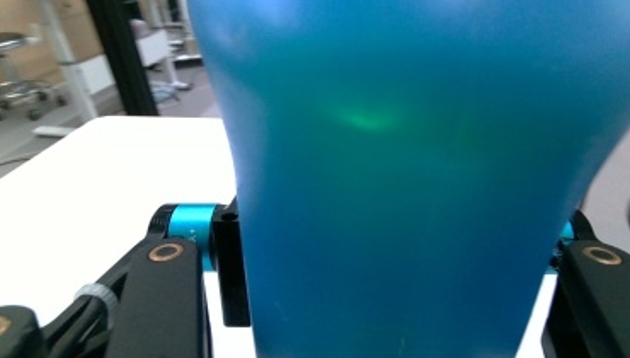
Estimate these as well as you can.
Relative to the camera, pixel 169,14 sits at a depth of 3.131 meters.
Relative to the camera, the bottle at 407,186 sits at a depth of 0.049 meters.
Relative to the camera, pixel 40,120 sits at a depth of 2.185 meters.
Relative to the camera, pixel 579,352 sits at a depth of 0.063 meters.
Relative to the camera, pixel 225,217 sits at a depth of 0.094 meters.
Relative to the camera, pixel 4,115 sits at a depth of 2.242 meters.
